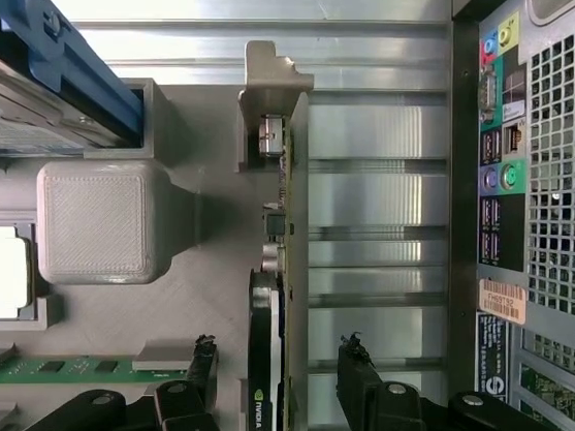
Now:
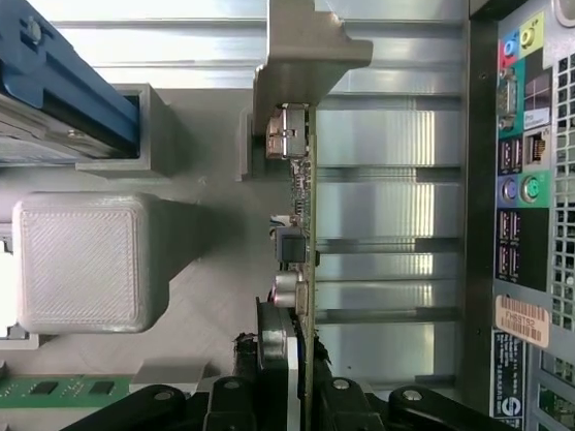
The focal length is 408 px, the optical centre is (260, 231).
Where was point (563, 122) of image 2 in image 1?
[536, 113]
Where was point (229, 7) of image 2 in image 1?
[228, 10]
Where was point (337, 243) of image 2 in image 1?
[329, 231]
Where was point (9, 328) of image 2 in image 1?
[19, 309]
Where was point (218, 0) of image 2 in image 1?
[217, 3]
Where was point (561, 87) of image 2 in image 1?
[534, 81]
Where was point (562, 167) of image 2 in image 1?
[535, 155]
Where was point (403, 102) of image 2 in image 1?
[392, 98]
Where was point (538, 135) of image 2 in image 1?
[515, 127]
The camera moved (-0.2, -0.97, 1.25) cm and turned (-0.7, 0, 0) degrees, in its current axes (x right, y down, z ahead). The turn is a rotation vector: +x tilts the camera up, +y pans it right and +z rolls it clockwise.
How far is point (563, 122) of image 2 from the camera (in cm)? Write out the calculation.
Match in image 1: (536, 113)
Lens distortion: small
Without the rotation = (536, 113) rotated by (0.7, 0, 0) degrees = (537, 108)
Disparity in x = 537 − 563 = -26 px
Pixels from centre = 537 − 260 = 277 px
Depth = (focal length × move right − pixels from centre × move ahead) ÷ disparity = (408 × (-0.2) − 277 × 1.25) ÷ (-26) = (-81.6 − 346.25) ÷ (-26) = -427.85 ÷ (-26) = 16.5 cm
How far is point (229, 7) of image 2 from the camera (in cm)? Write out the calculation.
Match in image 1: (228, 10)
Lens distortion: small
Without the rotation = (228, 10) rotated by (0.7, 0, 0) degrees = (228, 4)
Disparity in y = 4 − 7 = -3 px, too small to triangulate
Depth by eye ≈ 21.9 cm
